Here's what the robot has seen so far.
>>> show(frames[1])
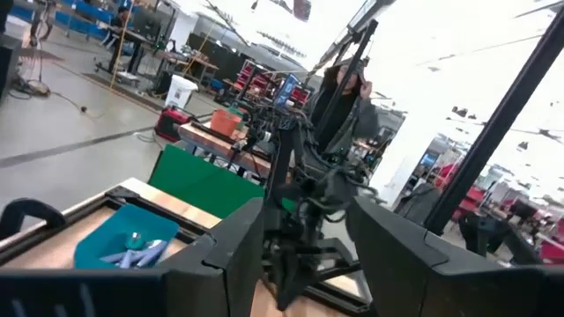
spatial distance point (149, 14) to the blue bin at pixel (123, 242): 559 centimetres.
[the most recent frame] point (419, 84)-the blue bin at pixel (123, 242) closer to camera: The blue bin at pixel (123, 242).
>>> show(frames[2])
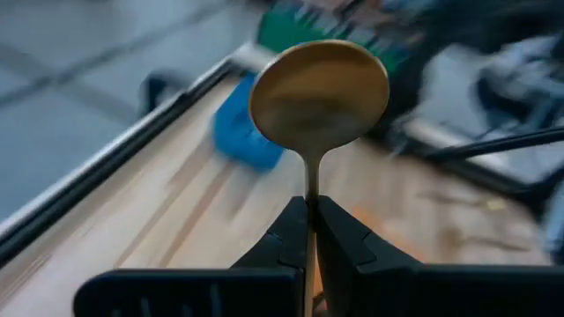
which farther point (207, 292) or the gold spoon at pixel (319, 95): The gold spoon at pixel (319, 95).
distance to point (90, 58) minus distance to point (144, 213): 168 centimetres.
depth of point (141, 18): 268 centimetres.
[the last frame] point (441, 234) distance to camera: 49 centimetres.
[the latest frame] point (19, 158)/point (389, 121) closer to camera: Point (389, 121).
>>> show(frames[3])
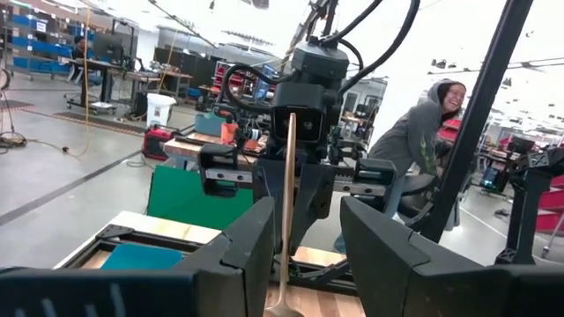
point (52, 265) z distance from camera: 169 centimetres.
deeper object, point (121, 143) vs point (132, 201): Point (121, 143).
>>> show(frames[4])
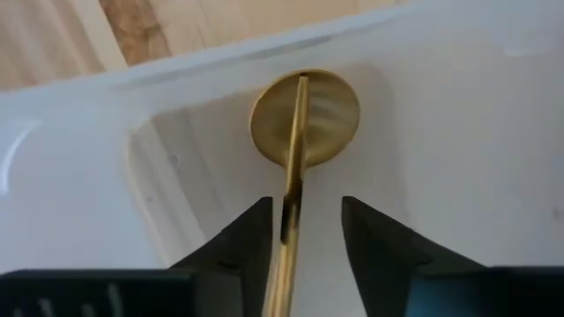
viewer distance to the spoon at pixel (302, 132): 11 centimetres.
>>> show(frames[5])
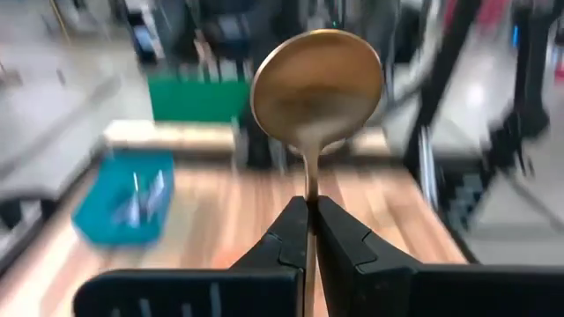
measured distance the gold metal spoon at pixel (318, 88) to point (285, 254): 6 centimetres.
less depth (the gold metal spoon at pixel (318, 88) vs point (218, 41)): The gold metal spoon at pixel (318, 88).
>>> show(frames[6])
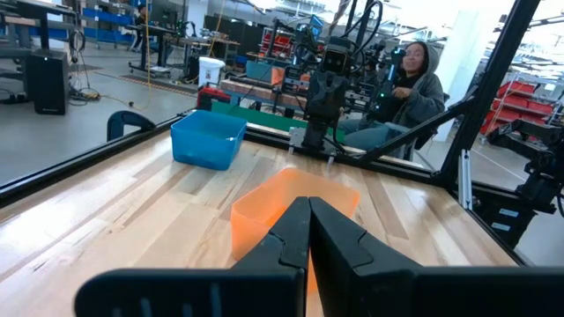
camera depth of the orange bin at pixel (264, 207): 42 centimetres.
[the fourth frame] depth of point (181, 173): 11 centimetres.
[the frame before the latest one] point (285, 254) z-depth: 6 centimetres.
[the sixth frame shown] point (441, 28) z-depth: 435 centimetres.
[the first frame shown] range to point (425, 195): 241 centimetres.
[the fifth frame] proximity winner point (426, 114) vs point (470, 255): Point (470, 255).
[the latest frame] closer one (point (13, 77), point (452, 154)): Point (452, 154).
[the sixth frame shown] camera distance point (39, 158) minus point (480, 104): 144 centimetres.
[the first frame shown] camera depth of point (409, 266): 7 centimetres.
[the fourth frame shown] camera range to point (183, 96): 11 centimetres.
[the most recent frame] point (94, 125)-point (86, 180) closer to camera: Point (86, 180).
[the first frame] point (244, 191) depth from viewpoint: 169 centimetres.
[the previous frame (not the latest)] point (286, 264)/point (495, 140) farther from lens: Point (495, 140).
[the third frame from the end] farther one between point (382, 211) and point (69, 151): Point (382, 211).
